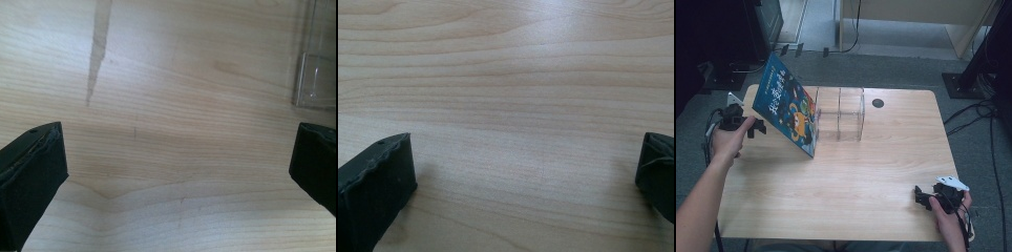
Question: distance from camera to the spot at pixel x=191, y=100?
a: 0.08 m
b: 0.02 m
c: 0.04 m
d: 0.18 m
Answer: d

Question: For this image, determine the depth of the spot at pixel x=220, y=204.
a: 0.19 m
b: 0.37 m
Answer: a

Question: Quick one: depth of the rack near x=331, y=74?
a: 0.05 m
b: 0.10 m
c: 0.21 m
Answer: c

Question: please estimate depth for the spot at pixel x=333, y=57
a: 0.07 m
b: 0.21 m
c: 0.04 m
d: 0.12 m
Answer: b

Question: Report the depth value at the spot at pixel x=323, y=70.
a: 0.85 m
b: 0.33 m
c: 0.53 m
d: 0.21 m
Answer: d

